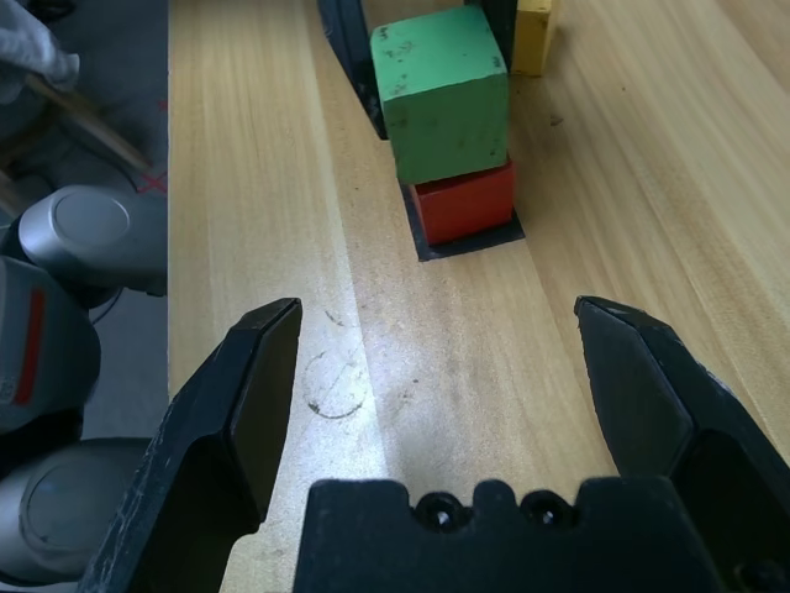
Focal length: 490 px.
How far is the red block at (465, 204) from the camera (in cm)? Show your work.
Real size ≈ 4.1 cm
Endpoints: (417, 218), (512, 192)
Size in the image = √((512 - 417)² + (218 - 192)²) = 98 px
Depth = focal length × real size / size in the image = 490 × 4.1 / 98 = 20.5 cm
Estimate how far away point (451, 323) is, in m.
0.21
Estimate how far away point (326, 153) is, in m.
0.25
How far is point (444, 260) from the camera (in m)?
0.22
